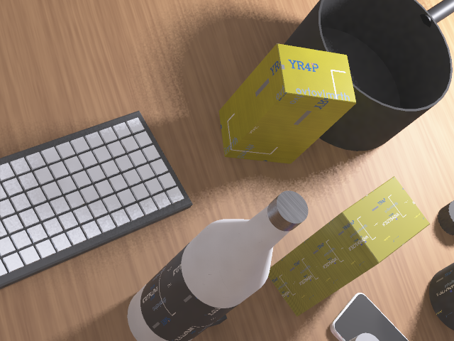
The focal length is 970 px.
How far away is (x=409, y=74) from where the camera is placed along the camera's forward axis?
1332mm

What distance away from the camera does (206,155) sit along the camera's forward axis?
1169mm

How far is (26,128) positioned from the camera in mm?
1079

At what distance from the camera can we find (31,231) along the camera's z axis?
1.008 m

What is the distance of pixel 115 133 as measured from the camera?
1.109 metres

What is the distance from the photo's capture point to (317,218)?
47.19 inches

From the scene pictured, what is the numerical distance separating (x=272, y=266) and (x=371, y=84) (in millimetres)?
351

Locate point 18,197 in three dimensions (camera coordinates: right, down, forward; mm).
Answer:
(-220, 29, 1018)

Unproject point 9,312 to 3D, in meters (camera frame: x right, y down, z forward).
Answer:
(-0.220, 0.144, 0.977)

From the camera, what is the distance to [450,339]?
120.5cm

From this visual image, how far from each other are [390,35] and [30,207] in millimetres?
581

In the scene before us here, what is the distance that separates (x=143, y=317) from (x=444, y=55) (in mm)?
554

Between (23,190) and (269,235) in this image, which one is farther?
(23,190)

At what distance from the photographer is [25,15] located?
3.755ft

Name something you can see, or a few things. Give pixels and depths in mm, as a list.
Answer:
- keyboard [82, 195]: 1054 mm
- box [286, 104]: 1077 mm

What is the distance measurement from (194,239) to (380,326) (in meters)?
0.352

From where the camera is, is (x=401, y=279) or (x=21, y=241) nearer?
(x=21, y=241)
